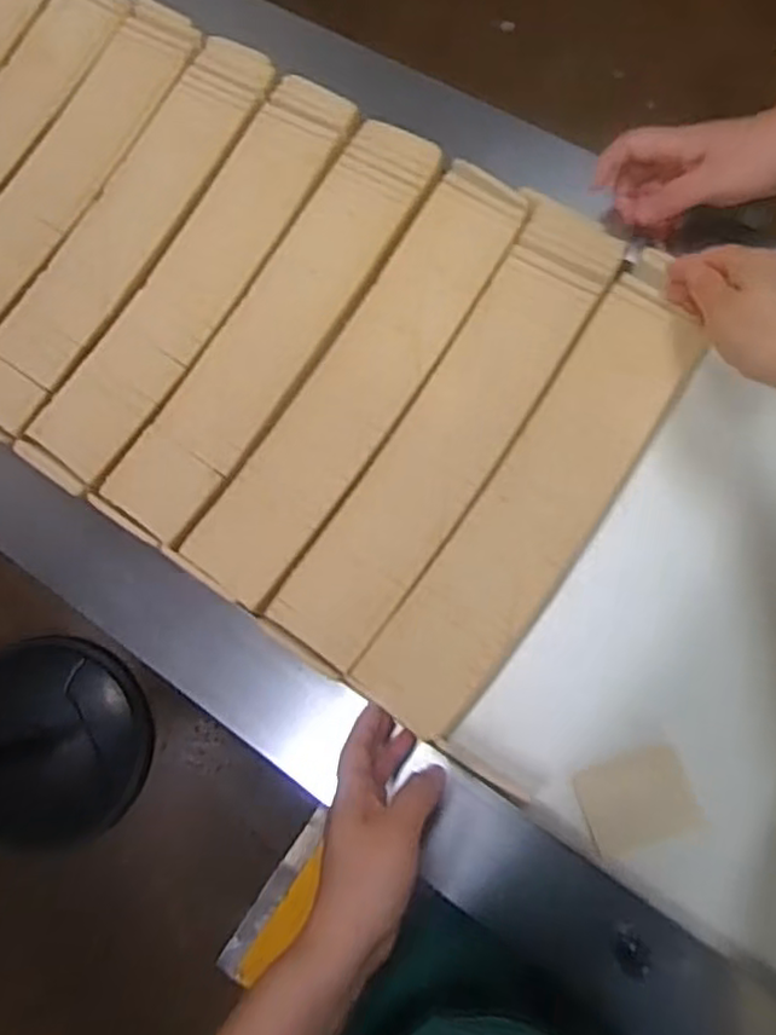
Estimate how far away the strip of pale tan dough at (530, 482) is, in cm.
55.2
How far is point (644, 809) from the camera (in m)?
0.55
